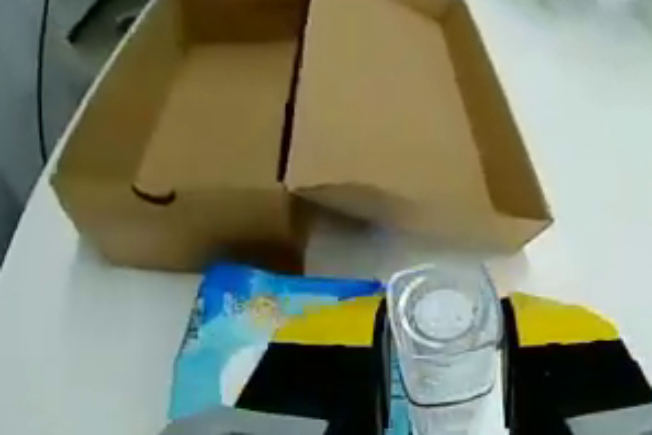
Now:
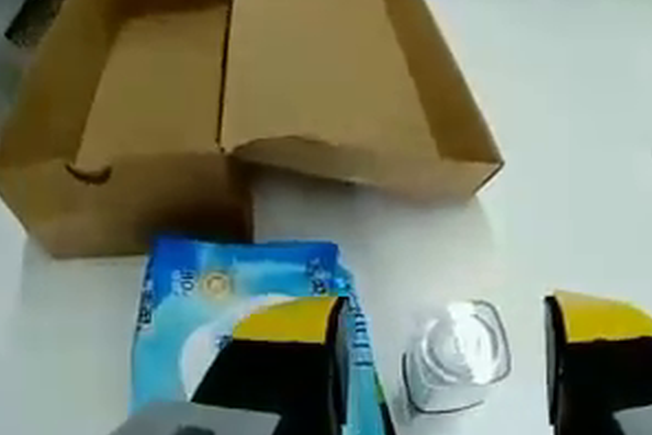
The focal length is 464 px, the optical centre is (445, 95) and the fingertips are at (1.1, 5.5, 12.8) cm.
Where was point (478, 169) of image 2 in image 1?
[528, 225]
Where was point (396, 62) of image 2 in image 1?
[457, 115]
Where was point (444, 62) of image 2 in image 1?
[503, 117]
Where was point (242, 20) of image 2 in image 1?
[311, 63]
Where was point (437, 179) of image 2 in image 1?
[488, 232]
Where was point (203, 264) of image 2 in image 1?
[254, 290]
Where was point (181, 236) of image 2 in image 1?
[235, 261]
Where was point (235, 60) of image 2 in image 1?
[303, 102]
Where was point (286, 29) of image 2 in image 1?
[353, 76]
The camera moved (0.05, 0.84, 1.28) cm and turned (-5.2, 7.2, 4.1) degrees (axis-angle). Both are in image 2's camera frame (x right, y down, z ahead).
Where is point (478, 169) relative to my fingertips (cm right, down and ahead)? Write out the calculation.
In image 1: (528, 225)
Lens distortion: small
Corrected for the turn = (528, 225) rotated by (5.2, -7.2, -4.1) degrees = (475, 175)
Shift in y = 175 − 169 = 6 px, too small to triangulate
Estimated depth ≈ 26.3 cm
Right of the camera = (x − centre x) × depth / focal length = (478 − 445) × 26.3 / 464 = 1.9 cm
Down from the camera = (y − centre y) × depth / focal length = (169 − 95) × 26.3 / 464 = 4.2 cm
From the fingertips = (right, down, depth) − fingertips = (1.9, 4.2, 26.3) − (1.1, 5.5, 12.8) = (0.8, -1.3, 13.5) cm
Between the fingers? no
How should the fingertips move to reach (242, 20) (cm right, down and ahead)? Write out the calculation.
In image 1: (311, 63)
Lens distortion: too large to triangulate
Estimated depth ≈ 28.0 cm
Right of the camera ≈ -13.3 cm
Down from the camera ≈ -4.9 cm
From the fingertips = (right, down, depth) − fingertips = (-13.3, -4.9, 28.0) − (1.1, 5.5, 12.8) = (-14.4, -10.4, 15.2) cm
Between the fingers? no
